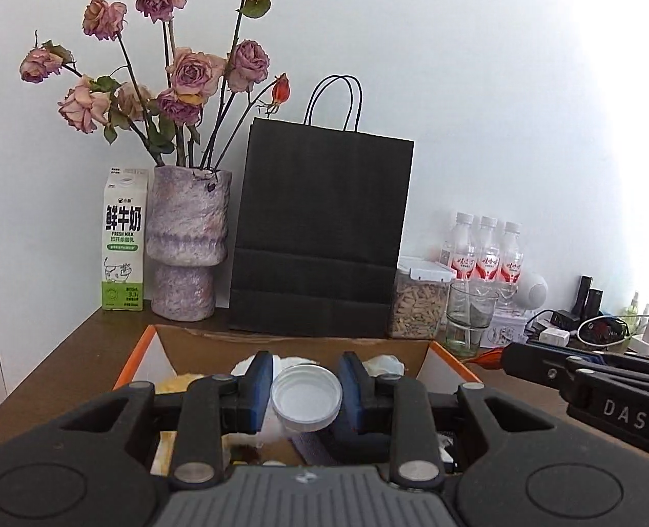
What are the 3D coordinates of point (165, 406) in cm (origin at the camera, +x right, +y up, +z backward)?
(-4.1, -3.7, -8.8)

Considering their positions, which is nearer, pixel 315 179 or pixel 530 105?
pixel 315 179

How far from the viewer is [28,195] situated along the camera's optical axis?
587 millimetres

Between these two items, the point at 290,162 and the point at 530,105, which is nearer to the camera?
the point at 290,162

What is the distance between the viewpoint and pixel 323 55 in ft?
2.03

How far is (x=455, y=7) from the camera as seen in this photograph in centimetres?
63.0

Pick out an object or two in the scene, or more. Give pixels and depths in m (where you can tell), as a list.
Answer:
- white bottle cap [307, 398]
- cardboard box [134, 359]: 0.300 m

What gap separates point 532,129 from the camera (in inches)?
27.88

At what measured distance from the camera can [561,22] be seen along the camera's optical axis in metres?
0.67

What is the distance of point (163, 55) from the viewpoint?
1.881ft

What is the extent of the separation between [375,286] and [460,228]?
22.5cm

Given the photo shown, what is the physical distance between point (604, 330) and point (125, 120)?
1.07 m

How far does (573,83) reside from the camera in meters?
0.70

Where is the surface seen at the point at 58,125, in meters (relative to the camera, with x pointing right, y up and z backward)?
(-0.508, 0.269, -0.570)

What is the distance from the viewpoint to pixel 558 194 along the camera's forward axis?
2.456 ft

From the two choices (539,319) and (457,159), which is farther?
(539,319)

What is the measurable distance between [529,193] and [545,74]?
11.28 inches

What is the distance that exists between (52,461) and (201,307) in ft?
1.85
